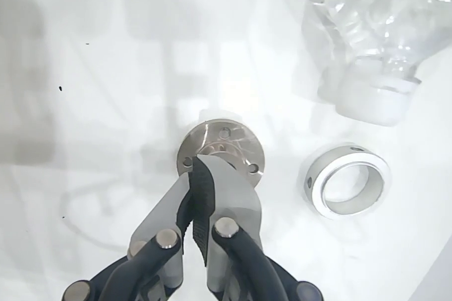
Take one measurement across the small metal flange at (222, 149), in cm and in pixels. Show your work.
True size ≈ 5.4 cm
Opposite edges: (181, 143), (264, 156)
Apparent size = √((264 − 181)² + (156 − 143)²) = 84 px
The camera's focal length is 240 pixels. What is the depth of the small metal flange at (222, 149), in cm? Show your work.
Depth = focal length × true size / apparent size = 240 × 5.4 / 84 = 15.4 cm
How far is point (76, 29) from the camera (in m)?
0.136
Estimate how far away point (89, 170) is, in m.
0.173
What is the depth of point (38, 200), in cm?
18.6
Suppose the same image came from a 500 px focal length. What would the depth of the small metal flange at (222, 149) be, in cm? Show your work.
Depth = focal length × true size / apparent size = 500 × 5.4 / 84 = 32.1 cm
